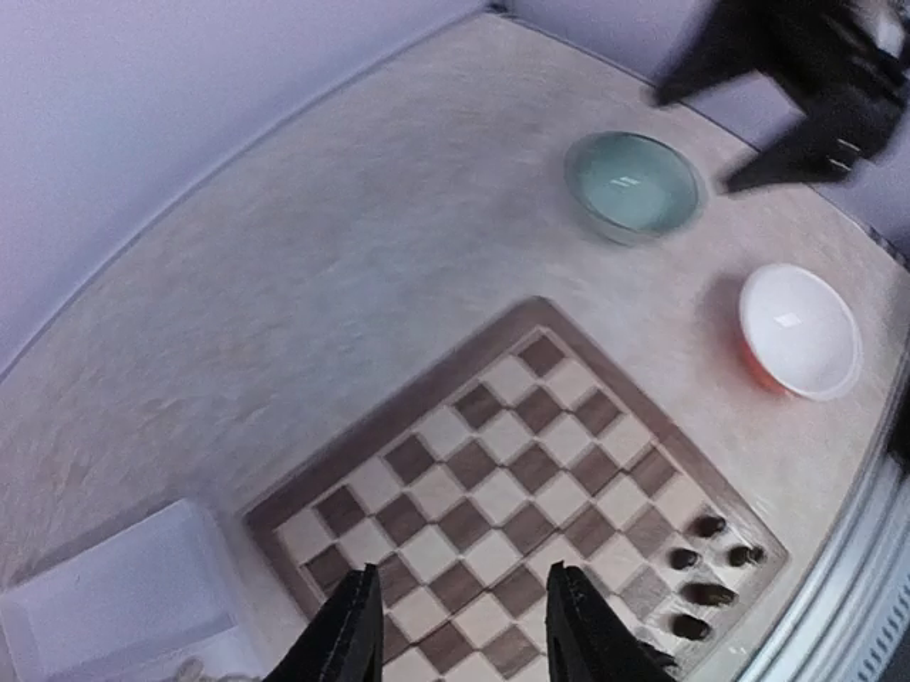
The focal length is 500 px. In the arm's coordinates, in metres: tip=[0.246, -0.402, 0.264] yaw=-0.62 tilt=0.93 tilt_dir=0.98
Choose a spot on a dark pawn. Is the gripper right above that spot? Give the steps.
Dark pawn: at (687, 625)
Spot straight below the gripper: (478, 581)
Gap right in the image: about 0.135 m
Gap up in the image: about -0.044 m
Image right, in the arm's axes = (cos(yaw), sin(yaw)) = (cos(-0.62), sin(-0.62)) = (0.814, -0.581)
Image up, in the arm's axes = (-sin(yaw), cos(yaw)) = (0.581, 0.814)
Move = gap right * image right + gap up * image up = 0.135 * (0.814, -0.581) + (-0.044) * (0.581, 0.814) = (0.084, -0.114) m
Target = tip + move = (0.246, -0.402) + (0.084, -0.114) = (0.330, -0.516) m
Distance to move = sqrt(0.084^2 + (-0.114)^2) = 0.142 m
Lined up (within 0.02 m)? 0.142 >= 0.02, so no
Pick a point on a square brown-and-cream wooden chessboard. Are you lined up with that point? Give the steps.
Square brown-and-cream wooden chessboard: at (522, 458)
Spot straight below the gripper: (478, 581)
Gap right in the image: about 0.033 m
Gap up in the image: about 0.083 m
Image right, in the arm's axes = (cos(yaw), sin(yaw)) = (cos(-0.62), sin(-0.62)) = (0.814, -0.581)
Image up, in the arm's axes = (-sin(yaw), cos(yaw)) = (0.581, 0.814)
Move = gap right * image right + gap up * image up = 0.033 * (0.814, -0.581) + 0.083 * (0.581, 0.814) = (0.075, 0.048) m
Target = tip + move = (0.246, -0.402) + (0.075, 0.048) = (0.321, -0.354) m
Distance to move = sqrt(0.075^2 + 0.048^2) = 0.089 m
Lined up (within 0.02 m)? 0.089 >= 0.02, so no
